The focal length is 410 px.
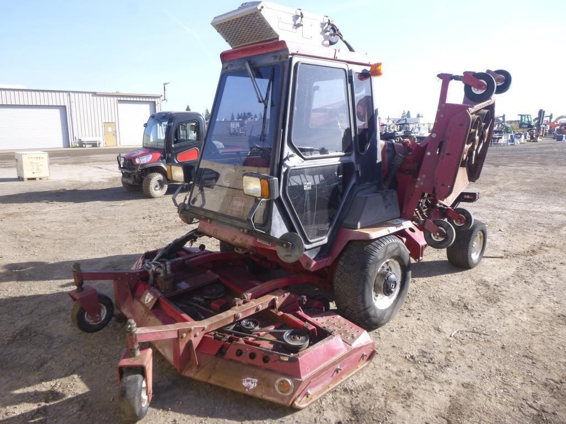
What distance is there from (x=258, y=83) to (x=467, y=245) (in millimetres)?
3472

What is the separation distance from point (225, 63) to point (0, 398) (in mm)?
3221

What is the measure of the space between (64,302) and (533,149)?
97.7 feet

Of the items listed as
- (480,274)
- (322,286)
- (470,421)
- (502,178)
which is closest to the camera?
(470,421)

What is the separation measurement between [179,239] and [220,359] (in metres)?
1.64

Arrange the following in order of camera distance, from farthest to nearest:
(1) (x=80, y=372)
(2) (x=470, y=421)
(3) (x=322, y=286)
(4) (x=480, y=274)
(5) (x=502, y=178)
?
(5) (x=502, y=178)
(4) (x=480, y=274)
(3) (x=322, y=286)
(1) (x=80, y=372)
(2) (x=470, y=421)

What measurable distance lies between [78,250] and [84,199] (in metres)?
4.99

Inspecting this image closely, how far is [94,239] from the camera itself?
693 cm

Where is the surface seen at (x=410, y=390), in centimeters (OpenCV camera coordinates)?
(95, 132, 304)

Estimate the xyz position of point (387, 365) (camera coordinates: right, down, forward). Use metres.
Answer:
(0.85, 1.25, 3.36)

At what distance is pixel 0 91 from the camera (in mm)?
29172

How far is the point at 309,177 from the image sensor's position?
3.49m

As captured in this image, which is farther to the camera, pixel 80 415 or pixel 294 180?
pixel 294 180

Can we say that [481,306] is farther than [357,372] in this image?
Yes

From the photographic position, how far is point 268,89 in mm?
3408

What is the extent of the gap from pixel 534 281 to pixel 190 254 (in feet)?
13.6

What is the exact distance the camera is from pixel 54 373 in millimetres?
3229

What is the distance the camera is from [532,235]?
6.95 m

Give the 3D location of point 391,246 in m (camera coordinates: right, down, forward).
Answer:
(1.00, 0.32, 3.77)

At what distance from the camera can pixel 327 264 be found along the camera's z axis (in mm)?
3615

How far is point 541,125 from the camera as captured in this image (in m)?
42.2

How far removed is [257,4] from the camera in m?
3.17

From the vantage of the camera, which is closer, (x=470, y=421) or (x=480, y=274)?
(x=470, y=421)
